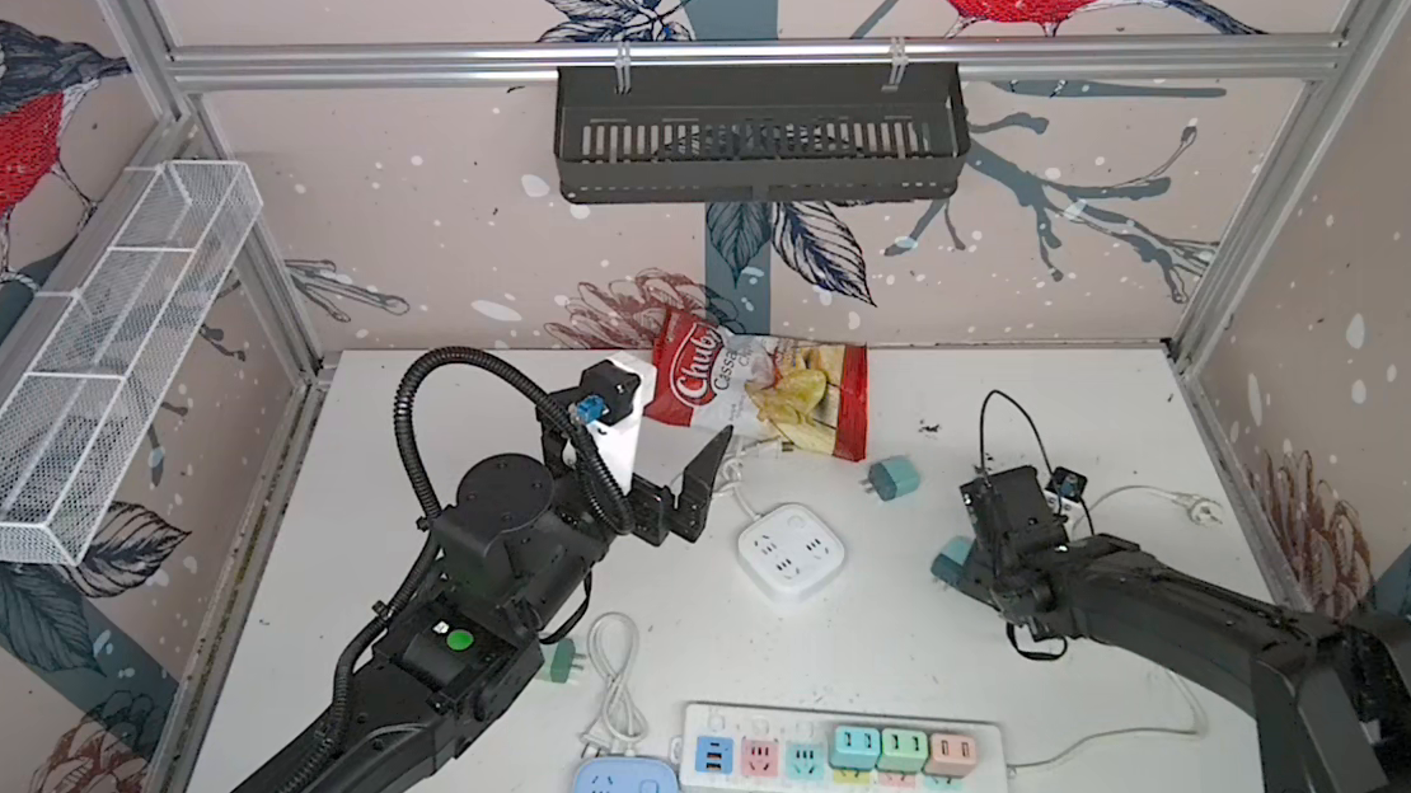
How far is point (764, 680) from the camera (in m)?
0.942
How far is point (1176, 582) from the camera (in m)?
0.612
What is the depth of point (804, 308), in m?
1.231
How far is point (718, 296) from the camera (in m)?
1.221
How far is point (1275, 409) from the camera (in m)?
1.103
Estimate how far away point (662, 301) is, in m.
1.228
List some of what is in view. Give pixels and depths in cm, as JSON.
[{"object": "pink charger plug", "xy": [952, 754], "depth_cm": 81.8}, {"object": "green charger plug", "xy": [903, 751], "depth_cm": 81.9}, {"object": "blue strip coiled cable", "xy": [623, 719], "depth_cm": 90.3}]
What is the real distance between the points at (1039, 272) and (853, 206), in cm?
26.9
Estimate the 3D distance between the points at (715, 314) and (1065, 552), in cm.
64.6
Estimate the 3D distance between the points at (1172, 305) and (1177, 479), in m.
0.264
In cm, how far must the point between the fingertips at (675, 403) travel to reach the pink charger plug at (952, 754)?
40.6
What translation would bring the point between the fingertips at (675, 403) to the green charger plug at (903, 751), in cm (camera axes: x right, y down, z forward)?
19.9, 30.5, 10.7
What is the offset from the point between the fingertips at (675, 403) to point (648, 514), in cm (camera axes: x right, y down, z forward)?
-1.7, 7.9, -7.0
